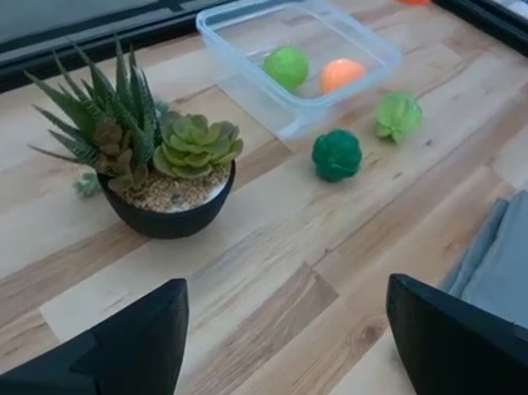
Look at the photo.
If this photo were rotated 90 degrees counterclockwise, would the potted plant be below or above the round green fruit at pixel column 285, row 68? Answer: below
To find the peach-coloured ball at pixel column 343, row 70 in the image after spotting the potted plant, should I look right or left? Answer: right
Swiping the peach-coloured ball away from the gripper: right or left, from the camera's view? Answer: right
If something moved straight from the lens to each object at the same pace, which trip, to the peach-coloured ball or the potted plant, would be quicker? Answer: the potted plant
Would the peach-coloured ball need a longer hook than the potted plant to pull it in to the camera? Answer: yes
